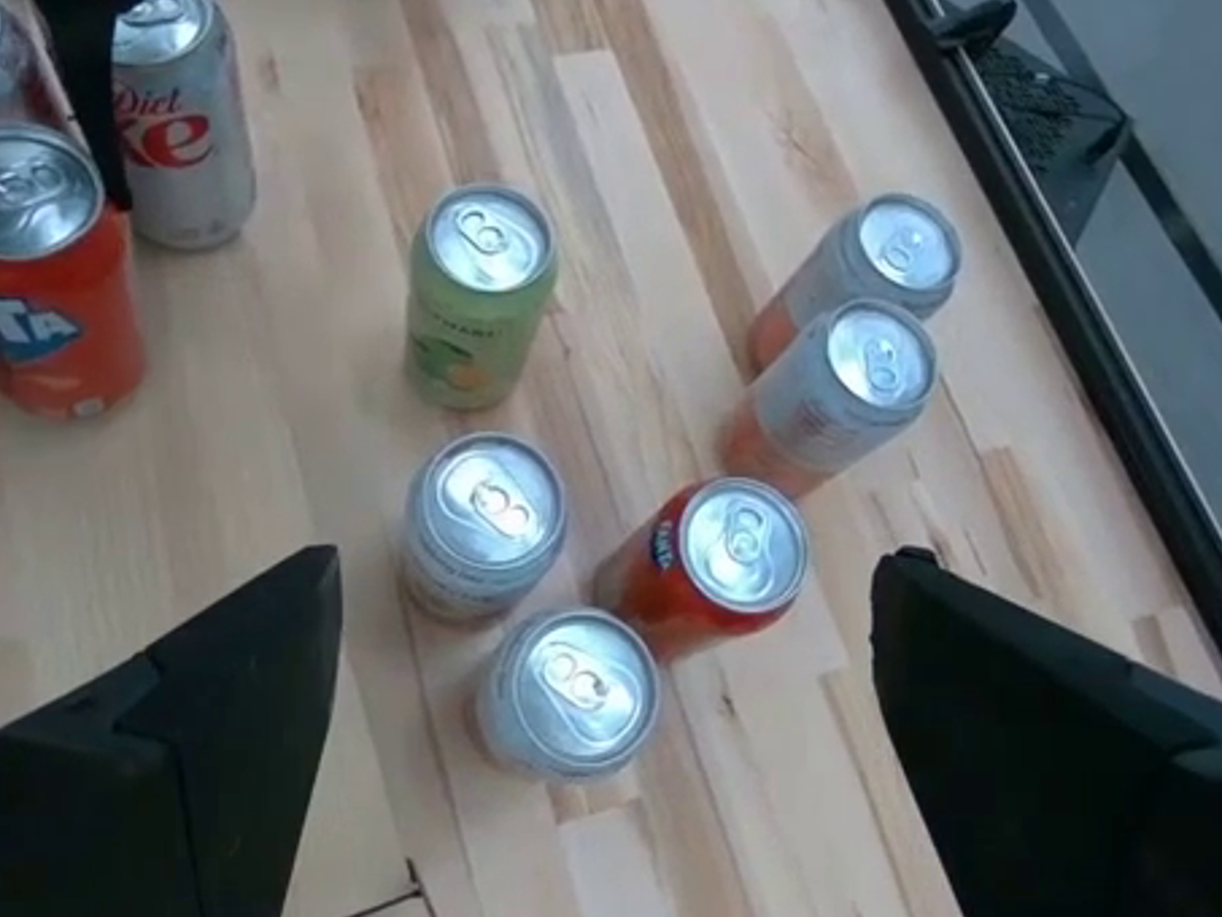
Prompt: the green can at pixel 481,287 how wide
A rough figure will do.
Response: Close to 6 cm.

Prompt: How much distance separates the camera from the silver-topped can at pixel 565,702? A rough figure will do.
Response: The camera is 32 cm from the silver-topped can at pixel 565,702.

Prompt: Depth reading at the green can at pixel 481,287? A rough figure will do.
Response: Looks like 37 cm.

